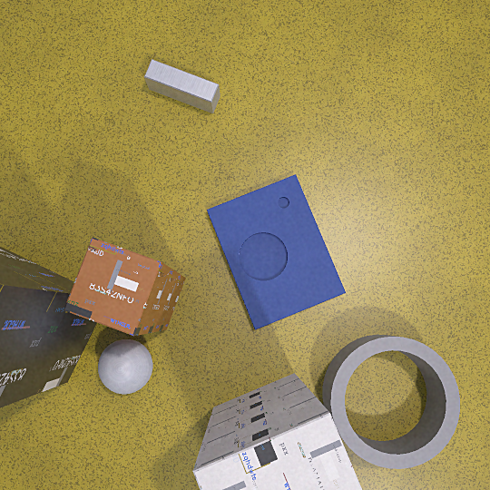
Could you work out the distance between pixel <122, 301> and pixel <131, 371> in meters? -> 0.123
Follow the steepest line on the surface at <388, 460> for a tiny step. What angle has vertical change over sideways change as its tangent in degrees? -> 0
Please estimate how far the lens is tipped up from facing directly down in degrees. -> 7
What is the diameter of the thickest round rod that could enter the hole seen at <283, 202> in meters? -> 0.010
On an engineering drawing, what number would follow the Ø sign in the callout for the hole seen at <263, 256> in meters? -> 0.041
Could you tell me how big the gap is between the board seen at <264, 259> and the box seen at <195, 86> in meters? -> 0.078
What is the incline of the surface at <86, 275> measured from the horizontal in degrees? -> 0
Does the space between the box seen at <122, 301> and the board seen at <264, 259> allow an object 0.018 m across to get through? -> yes
